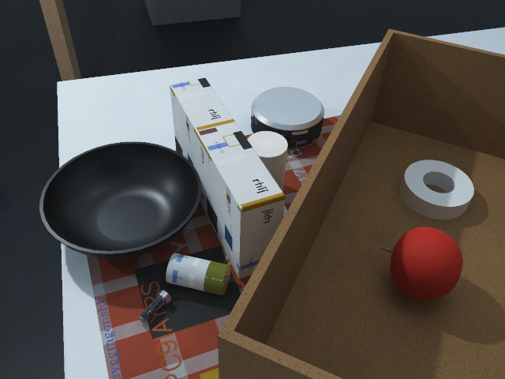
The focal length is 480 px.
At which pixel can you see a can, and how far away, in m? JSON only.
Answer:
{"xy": [288, 115], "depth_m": 0.544}

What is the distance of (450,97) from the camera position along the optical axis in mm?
533

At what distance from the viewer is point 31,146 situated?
62.73 inches

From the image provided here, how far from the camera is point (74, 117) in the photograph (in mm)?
586

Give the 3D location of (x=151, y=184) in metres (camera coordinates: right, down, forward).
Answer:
(-0.104, -0.005, 0.495)

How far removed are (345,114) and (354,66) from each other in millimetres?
321

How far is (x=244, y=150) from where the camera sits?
0.409 metres

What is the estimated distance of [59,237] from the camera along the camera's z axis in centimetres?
40.1

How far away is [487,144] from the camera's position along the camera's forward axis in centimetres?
55.0

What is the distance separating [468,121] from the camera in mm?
541

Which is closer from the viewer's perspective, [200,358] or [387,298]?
[200,358]

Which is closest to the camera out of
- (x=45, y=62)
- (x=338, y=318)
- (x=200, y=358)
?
(x=200, y=358)

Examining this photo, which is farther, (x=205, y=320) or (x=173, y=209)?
(x=173, y=209)

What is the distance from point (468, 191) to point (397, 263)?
0.482 feet

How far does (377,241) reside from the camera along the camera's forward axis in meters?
0.458

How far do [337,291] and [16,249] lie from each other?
112.6 centimetres

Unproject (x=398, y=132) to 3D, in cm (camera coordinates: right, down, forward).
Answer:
(17.7, -6.9, 58.1)

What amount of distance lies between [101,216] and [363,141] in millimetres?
306
